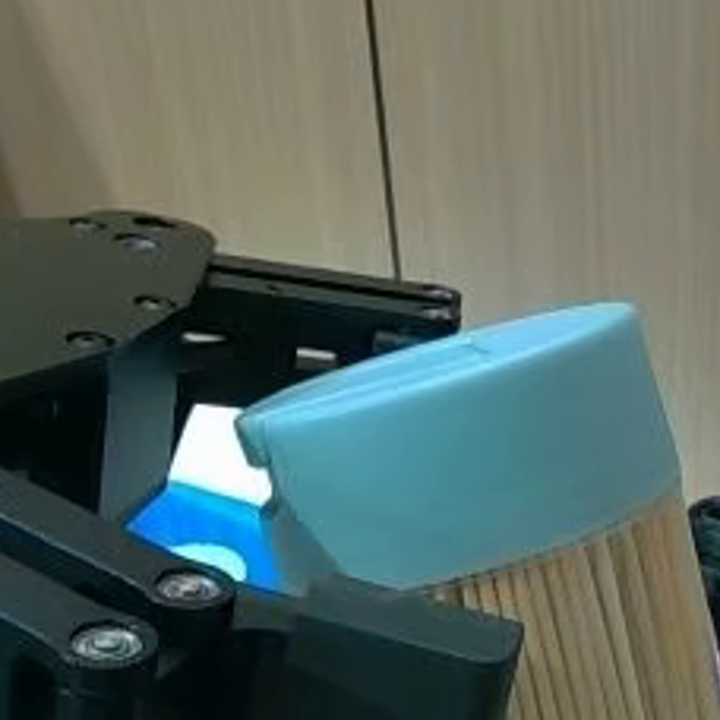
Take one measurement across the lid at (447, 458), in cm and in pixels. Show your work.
Actual size ~ 4.3 cm
Edges: (270, 509), (662, 397)
Apparent size = sqrt((662 - 270)**2 + (509 - 397)**2) = 408 px
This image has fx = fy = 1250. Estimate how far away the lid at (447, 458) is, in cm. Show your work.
Distance from the camera = focal length * actual size / apparent size = 1250 * 4.3 / 408 = 13.2 cm
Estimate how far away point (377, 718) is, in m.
0.10
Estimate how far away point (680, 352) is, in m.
0.61
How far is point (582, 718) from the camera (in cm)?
13.0
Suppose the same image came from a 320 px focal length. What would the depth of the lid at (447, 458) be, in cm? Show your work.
Distance from the camera = focal length * actual size / apparent size = 320 * 4.3 / 408 = 3.4 cm
